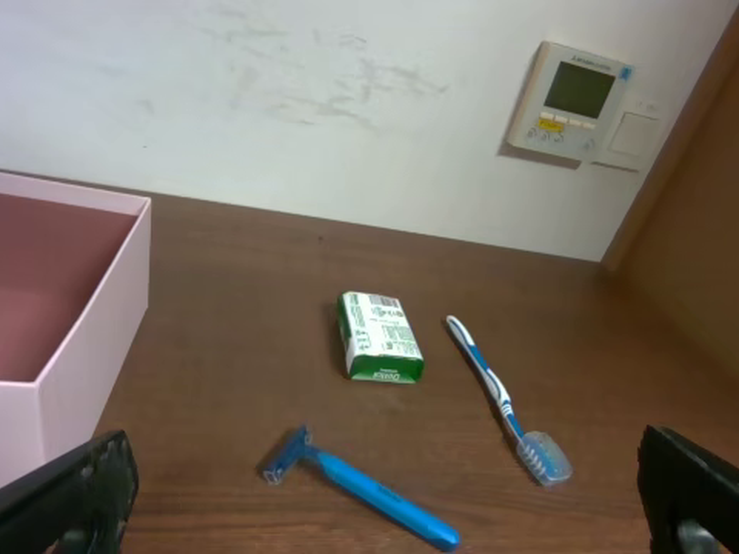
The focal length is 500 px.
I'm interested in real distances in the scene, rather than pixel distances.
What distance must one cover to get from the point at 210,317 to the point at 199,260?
3.66 inches

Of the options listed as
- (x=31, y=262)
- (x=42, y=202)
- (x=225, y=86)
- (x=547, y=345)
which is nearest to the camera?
(x=42, y=202)

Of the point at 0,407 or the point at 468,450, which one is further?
the point at 468,450

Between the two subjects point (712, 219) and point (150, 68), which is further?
point (712, 219)

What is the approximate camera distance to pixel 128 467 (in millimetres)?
96

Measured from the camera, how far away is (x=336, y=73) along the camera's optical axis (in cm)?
55.5

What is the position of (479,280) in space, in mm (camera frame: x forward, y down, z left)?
(599, 5, -132)

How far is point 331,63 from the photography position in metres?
0.550

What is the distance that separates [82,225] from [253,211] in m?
0.263

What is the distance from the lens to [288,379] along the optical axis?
36.7 cm

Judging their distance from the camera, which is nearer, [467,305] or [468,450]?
[468,450]

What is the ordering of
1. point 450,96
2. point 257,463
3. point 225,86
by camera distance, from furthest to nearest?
point 450,96 > point 225,86 > point 257,463

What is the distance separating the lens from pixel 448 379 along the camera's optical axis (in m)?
0.416

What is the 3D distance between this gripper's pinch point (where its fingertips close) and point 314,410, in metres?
0.261

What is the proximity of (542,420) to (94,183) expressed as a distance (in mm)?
530

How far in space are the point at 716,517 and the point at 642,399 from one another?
460 millimetres

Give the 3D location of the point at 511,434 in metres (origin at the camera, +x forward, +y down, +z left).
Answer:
(0.370, 0.117, -0.106)

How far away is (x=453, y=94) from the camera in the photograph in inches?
23.34

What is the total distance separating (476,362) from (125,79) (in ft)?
1.489

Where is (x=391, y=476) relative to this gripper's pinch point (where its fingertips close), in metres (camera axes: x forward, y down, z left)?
(0.220, 0.091, -0.013)

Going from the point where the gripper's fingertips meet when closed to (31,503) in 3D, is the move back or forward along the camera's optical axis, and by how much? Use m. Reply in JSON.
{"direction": "back", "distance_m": 0.023}

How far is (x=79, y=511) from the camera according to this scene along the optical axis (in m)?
0.082

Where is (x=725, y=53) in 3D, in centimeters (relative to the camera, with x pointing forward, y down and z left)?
(62.3, -28.5, -45.3)

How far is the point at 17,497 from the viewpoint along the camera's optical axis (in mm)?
71

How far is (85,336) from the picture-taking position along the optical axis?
237mm

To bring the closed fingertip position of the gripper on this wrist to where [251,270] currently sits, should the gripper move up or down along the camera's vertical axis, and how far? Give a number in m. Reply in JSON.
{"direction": "up", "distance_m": 0.041}

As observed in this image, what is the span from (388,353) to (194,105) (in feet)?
1.182
